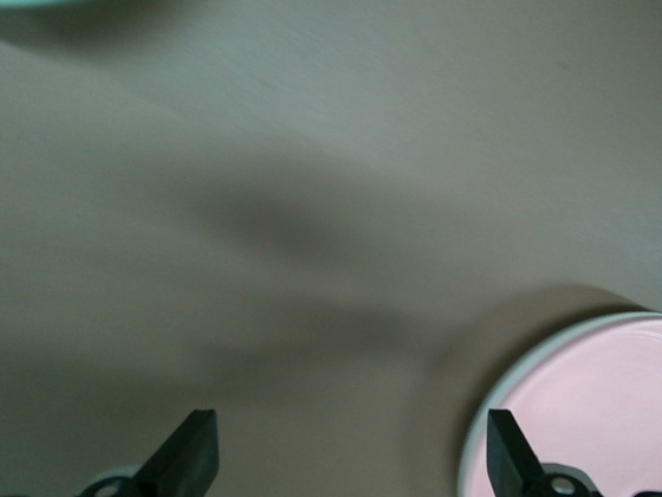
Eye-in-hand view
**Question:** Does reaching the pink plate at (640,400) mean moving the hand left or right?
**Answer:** right

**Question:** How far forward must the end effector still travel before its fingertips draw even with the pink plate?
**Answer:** 4.9 in

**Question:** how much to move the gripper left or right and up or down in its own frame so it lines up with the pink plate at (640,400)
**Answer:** right 6.9 in, then down 1.9 in

